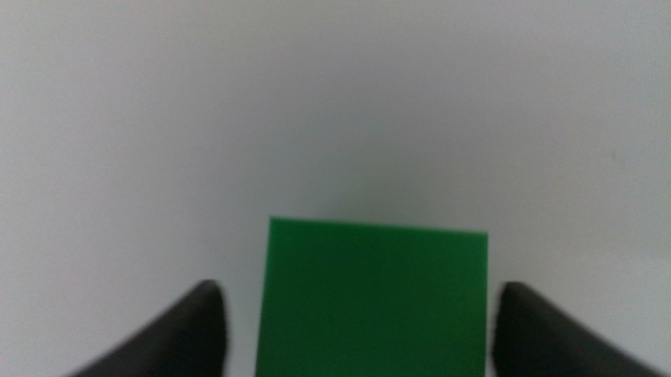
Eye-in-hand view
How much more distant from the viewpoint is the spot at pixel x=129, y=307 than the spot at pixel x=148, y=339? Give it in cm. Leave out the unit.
7.2
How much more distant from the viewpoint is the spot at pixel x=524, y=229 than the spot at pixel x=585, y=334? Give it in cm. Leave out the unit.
6.8
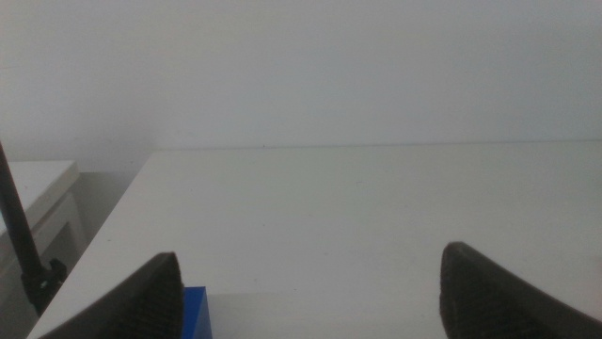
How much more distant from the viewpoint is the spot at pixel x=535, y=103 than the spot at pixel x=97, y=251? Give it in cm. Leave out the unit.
18.1
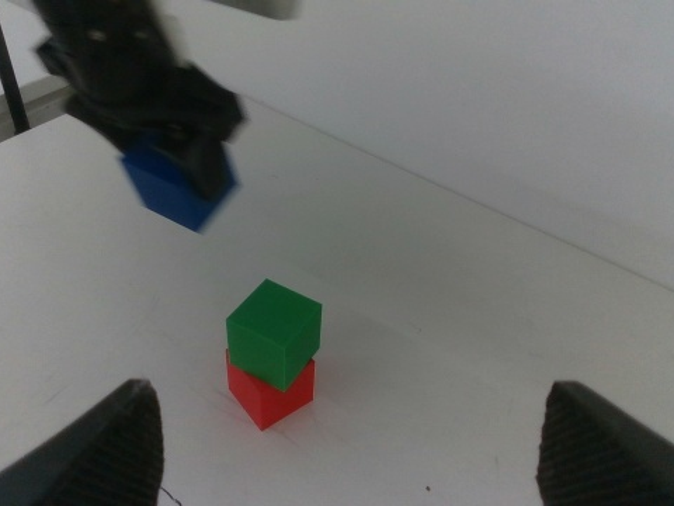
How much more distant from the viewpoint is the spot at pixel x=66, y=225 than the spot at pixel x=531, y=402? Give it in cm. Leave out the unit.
12.0
